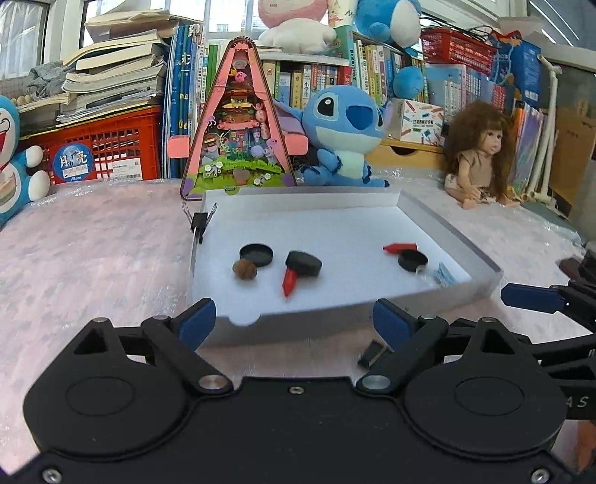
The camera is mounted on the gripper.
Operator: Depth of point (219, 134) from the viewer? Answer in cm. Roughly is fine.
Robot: Point (219, 134) appears at a camera distance of 40 cm.
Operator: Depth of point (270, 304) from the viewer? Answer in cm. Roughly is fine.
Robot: Point (270, 304) appears at a camera distance of 23 cm.
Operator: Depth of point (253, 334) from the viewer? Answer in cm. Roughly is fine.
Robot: Point (253, 334) appears at a camera distance of 18 cm.
